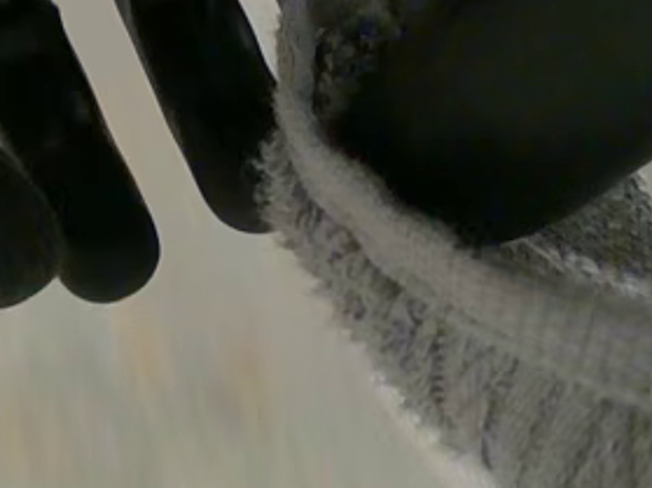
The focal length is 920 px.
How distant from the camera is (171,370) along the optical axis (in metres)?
0.539

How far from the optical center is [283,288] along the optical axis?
550 millimetres

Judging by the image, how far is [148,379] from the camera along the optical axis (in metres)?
0.537

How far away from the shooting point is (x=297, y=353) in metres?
0.542

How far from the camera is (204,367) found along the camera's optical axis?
1.769 feet

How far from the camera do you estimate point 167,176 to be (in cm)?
56.3

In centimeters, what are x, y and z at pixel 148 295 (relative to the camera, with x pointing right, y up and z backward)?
(-10.8, -3.1, -54.8)

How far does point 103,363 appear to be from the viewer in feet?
1.768

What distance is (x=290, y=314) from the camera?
0.547 m

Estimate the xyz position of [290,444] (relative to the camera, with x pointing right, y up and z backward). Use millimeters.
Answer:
(-21, -118, -530)

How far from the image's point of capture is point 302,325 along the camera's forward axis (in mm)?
546

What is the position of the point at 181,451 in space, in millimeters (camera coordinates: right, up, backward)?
(-85, -122, -528)
